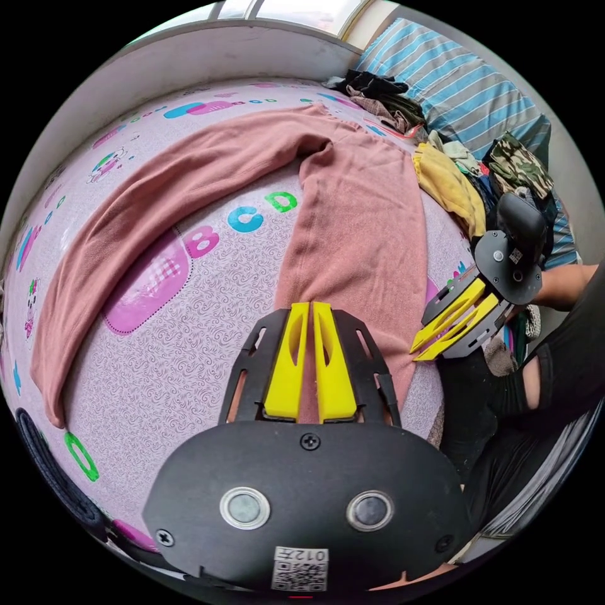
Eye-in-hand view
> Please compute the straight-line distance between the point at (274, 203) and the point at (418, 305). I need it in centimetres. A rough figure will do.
The distance is about 27 centimetres.
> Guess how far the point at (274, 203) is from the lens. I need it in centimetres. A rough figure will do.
Somewhere near 23 centimetres.
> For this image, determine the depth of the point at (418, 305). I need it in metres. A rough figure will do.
It's roughly 0.25 metres from the lens.
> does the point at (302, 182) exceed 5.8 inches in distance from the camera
Yep
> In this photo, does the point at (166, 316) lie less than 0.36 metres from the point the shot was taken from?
Yep
